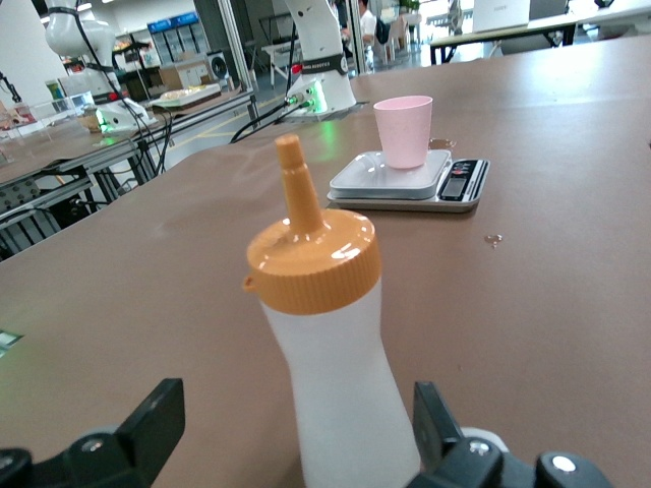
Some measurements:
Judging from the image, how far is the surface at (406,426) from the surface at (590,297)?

Between the surface at (406,426) and the surface at (590,297), the distance is 0.212 meters.

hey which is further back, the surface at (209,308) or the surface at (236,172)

Between the surface at (209,308) and the surface at (236,172), the object deeper in the scene is the surface at (236,172).

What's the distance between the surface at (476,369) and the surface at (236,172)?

Measured point to point, the surface at (476,369) and the surface at (236,172) are 0.635 meters apart.

